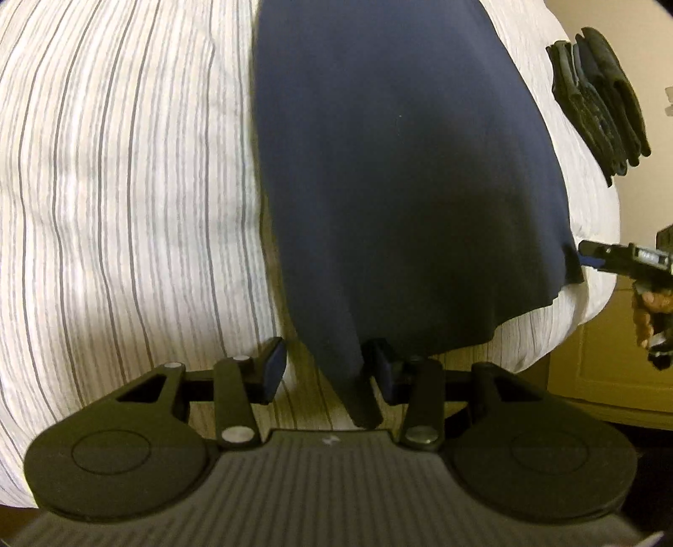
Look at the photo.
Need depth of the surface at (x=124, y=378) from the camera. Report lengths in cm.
That's 11.5 cm.
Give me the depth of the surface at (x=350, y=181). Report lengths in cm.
The depth is 15.9 cm.
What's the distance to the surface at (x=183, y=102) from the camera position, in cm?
12.1 cm or so.
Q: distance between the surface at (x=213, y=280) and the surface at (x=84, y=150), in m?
Roughly 0.092 m in a straight line.
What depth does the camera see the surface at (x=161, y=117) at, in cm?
The camera is 11.7 cm from the surface at (x=161, y=117).
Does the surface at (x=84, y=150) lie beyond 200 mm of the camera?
No
